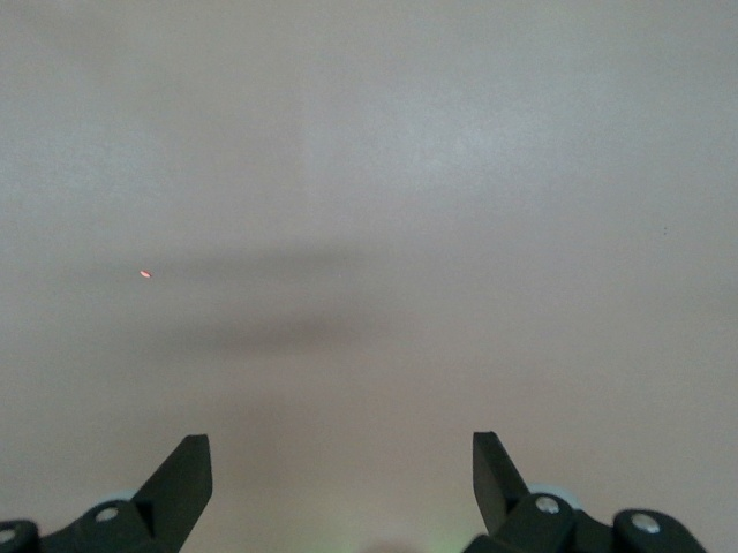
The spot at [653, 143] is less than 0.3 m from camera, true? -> No
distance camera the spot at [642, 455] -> 0.648 m
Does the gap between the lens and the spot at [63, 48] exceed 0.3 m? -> Yes
